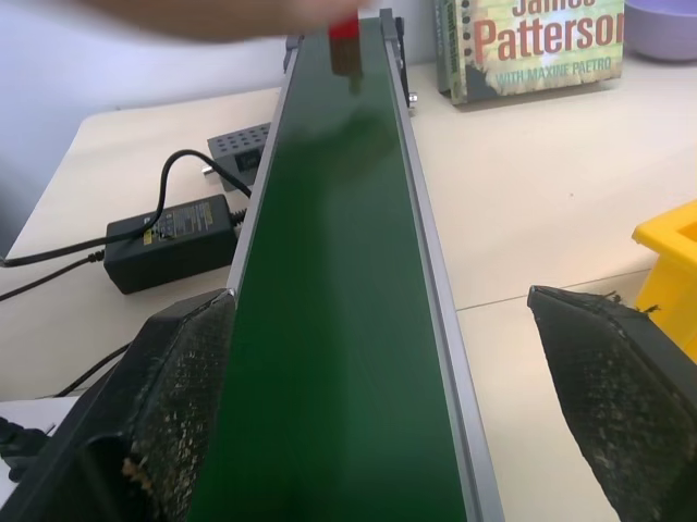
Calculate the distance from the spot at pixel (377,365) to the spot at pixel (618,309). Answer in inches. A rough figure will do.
About 4 inches apart.
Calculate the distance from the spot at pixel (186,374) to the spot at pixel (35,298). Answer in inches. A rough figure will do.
About 13 inches apart.
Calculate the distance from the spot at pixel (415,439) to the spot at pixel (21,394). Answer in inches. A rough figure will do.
About 11 inches apart.
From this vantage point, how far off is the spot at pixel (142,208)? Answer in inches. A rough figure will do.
About 16 inches.
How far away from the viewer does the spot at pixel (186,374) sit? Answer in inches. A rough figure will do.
It's roughly 3 inches from the lens.
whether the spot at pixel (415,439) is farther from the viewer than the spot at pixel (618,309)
Yes
